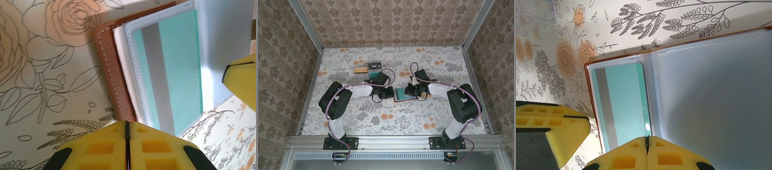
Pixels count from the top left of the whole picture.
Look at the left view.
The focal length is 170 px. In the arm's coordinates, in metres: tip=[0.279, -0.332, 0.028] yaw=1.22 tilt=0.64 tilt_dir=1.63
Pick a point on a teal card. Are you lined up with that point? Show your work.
Teal card: at (178, 63)
Where the gripper would land, going straight down: (118, 122)
Error right in the picture ≈ 0.041 m
Error up in the picture ≈ 0.033 m
Picture right, in the arm's axes = (cos(yaw), sin(yaw)) = (cos(1.22), sin(1.22)) = (0.344, 0.939)
Picture up, in the arm's axes = (-sin(yaw), cos(yaw)) = (-0.939, 0.344)
Move = error right · picture right + error up · picture up = 0.041 · (0.344, 0.939) + 0.033 · (-0.939, 0.344) = (-0.017, 0.050) m
Goal = tip + move = (0.279, -0.332) + (-0.017, 0.050) = (0.262, -0.282) m
Distance to move = √((-0.017)² + 0.050²) = 0.053 m
Lined up (within 0.02 m)? 0.053 ≥ 0.02, so no
